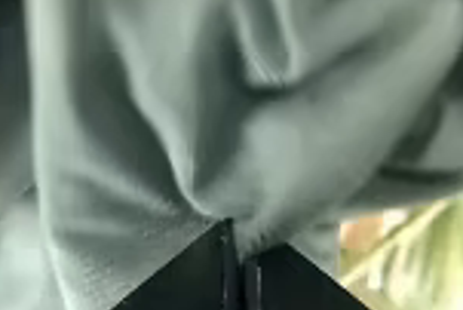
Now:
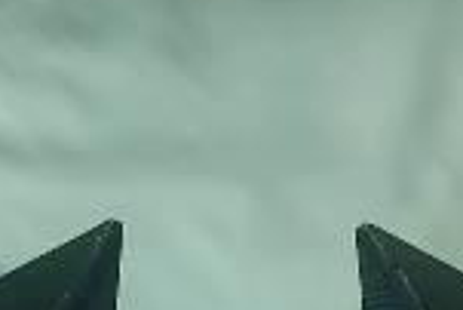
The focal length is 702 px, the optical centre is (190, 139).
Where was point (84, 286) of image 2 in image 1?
on the gripper
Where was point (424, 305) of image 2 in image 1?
on the gripper
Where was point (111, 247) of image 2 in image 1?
on the gripper
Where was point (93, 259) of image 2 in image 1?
on the gripper
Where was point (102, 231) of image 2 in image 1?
on the gripper
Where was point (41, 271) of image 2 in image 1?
on the gripper
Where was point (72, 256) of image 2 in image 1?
on the gripper
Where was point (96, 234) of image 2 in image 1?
on the gripper
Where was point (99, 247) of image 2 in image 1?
on the gripper
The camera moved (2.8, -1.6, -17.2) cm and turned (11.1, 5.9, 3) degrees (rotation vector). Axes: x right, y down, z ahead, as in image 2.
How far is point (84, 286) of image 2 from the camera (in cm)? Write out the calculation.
Match in image 1: it moves with the camera, so can't triangulate
Depth by eye ≈ 13.4 cm
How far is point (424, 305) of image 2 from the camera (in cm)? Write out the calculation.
Match in image 1: it moves with the camera, so can't triangulate
Depth by eye ≈ 12.3 cm
